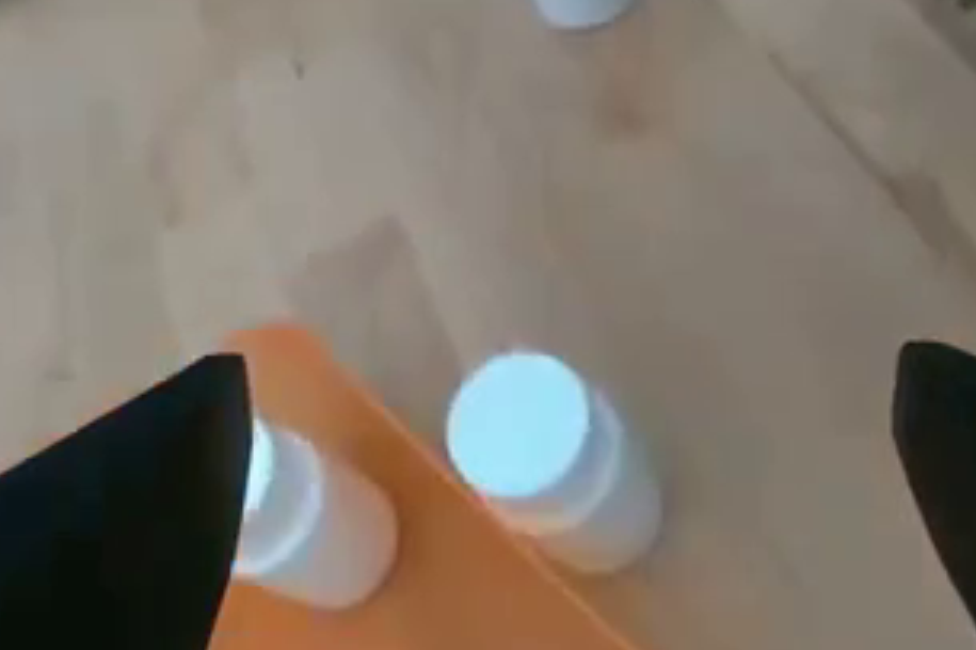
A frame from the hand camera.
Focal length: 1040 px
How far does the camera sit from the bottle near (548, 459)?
The bottle near (548, 459) sits about 23.6 centimeters away.
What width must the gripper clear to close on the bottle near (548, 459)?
Approximately 3.7 centimeters.
